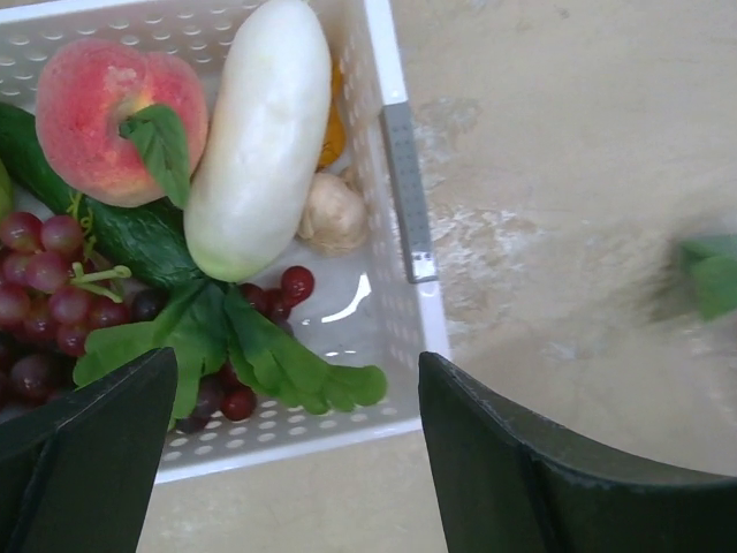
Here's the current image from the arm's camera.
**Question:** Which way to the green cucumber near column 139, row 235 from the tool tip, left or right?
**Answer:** left

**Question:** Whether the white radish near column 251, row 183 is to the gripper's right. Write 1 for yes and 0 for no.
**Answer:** 0

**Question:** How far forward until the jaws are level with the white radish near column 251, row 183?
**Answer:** approx. 3.8 in

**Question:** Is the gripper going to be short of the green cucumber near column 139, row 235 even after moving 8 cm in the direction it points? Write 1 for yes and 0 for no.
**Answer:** 1

